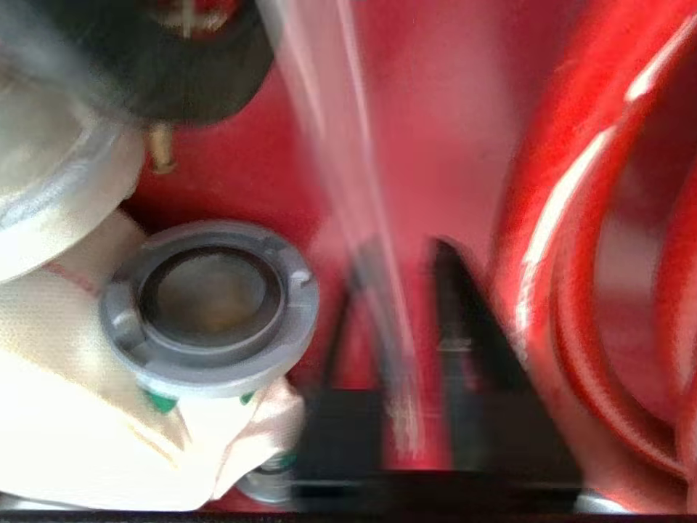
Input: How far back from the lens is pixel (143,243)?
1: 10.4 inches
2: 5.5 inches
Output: 1
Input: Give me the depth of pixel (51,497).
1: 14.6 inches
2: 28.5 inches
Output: 1
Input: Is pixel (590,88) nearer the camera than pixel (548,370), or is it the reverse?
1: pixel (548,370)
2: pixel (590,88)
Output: 2
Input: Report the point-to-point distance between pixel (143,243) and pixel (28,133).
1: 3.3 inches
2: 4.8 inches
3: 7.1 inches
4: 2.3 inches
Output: 2
